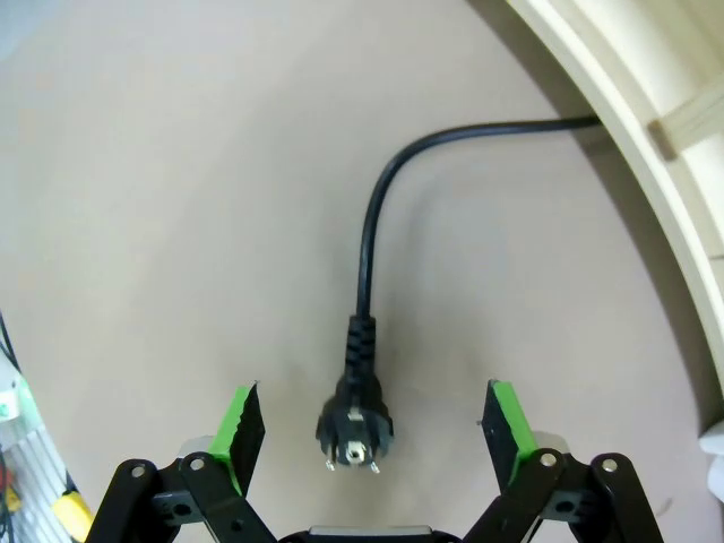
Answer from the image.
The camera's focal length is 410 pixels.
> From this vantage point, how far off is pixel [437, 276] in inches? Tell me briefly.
I'd say 8.3 in.
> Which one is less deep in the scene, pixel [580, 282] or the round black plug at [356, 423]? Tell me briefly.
The round black plug at [356, 423] is closest.
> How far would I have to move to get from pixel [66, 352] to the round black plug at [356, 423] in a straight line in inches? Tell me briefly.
That's roughly 8.1 in.
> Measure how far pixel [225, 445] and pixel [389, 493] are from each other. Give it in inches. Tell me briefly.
Looks like 5.5 in.
